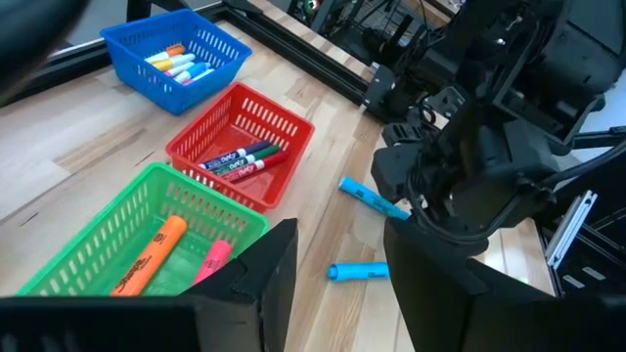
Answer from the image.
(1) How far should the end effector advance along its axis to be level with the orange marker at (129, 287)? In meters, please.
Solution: Approximately 0.096 meters.
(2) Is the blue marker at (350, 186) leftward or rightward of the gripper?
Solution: Right.
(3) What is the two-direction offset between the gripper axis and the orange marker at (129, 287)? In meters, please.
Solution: 0.149 meters to the left; 0.101 meters down.
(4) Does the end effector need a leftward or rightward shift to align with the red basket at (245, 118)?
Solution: Left.
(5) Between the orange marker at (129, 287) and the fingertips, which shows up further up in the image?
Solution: The fingertips.
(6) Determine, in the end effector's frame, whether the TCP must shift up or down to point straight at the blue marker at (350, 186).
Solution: Down.
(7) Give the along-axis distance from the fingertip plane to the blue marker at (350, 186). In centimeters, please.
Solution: Approximately 30.3 centimeters.
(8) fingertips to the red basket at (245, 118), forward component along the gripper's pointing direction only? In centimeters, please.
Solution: Approximately 31.3 centimeters.
